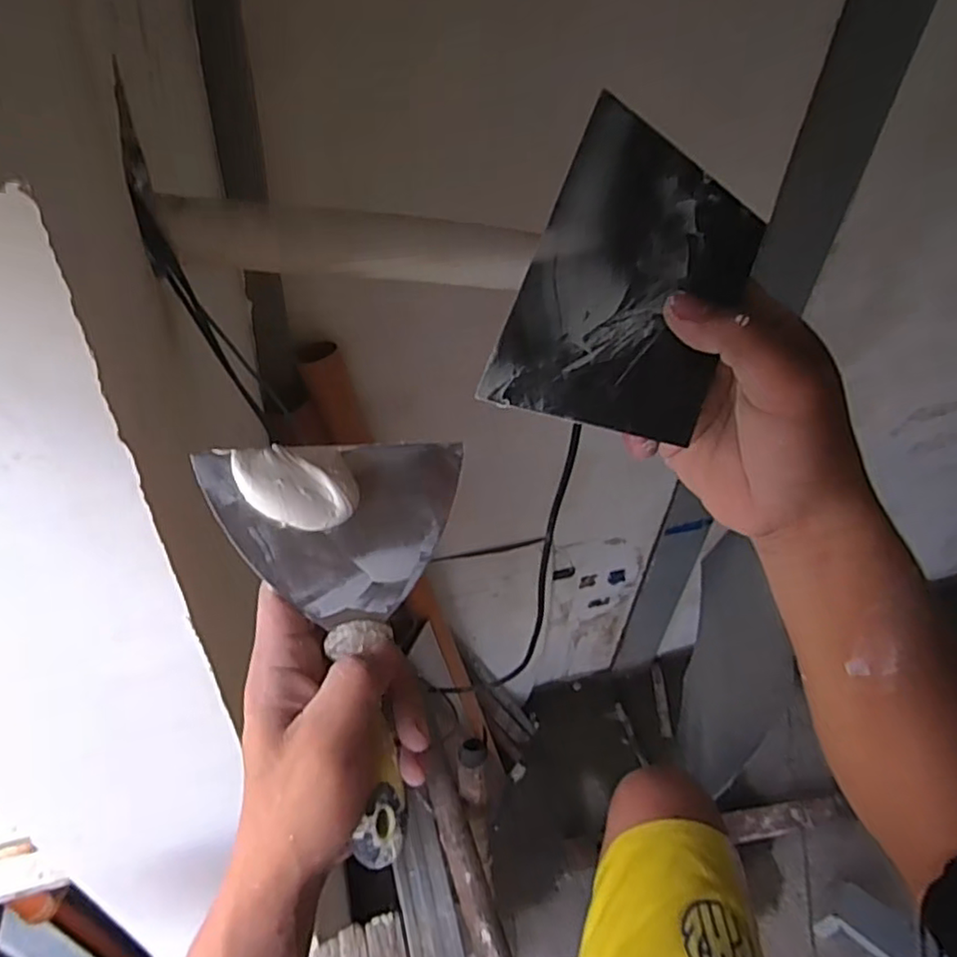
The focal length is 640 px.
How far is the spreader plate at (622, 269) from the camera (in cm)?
28.0
